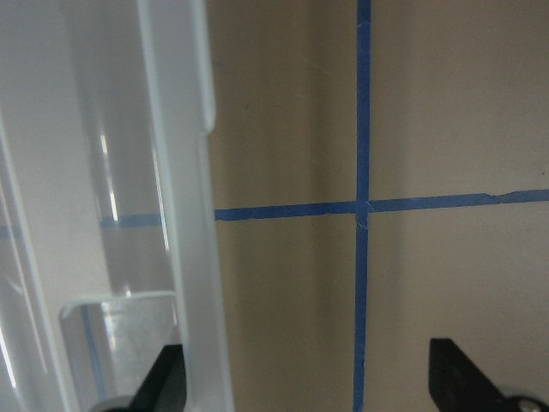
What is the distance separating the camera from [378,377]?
36.9 centimetres

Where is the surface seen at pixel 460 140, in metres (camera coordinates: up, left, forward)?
(0.051, -0.144, 0.312)

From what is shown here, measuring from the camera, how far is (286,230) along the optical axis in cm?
32.3

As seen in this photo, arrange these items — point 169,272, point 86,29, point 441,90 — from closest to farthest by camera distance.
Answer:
point 86,29 < point 441,90 < point 169,272

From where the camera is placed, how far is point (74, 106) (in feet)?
0.941

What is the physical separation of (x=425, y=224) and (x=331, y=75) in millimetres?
143

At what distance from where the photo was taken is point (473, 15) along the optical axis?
11.30 inches

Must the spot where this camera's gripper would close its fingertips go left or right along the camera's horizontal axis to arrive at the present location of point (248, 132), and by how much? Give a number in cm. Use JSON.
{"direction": "left", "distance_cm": 3.3}

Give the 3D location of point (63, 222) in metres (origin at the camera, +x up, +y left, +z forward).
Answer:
(-0.013, 0.166, 0.309)

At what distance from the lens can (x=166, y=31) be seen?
0.908 feet

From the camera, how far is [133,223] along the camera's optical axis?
1.028 feet

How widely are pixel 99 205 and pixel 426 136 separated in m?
0.258

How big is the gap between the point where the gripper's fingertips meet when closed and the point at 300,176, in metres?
0.172

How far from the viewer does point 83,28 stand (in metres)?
0.273

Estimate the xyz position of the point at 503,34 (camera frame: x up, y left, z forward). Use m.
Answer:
(0.126, -0.167, 0.292)

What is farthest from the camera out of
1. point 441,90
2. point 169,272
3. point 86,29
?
point 169,272

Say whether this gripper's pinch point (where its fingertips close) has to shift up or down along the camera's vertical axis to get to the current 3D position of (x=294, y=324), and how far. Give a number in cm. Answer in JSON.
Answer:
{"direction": "down", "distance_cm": 4.5}

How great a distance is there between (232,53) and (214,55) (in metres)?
0.013

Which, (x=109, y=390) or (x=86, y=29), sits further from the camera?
(x=109, y=390)

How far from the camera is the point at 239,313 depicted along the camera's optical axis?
0.342 metres

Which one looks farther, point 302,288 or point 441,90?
point 302,288

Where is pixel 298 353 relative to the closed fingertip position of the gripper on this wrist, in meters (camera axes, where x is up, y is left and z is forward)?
(-0.074, -0.008, 0.196)

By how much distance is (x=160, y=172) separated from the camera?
304mm

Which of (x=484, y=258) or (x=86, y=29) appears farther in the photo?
(x=484, y=258)

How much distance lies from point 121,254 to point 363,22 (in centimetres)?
25.4

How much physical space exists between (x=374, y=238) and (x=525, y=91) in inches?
6.32

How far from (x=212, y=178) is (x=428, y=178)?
0.171 m
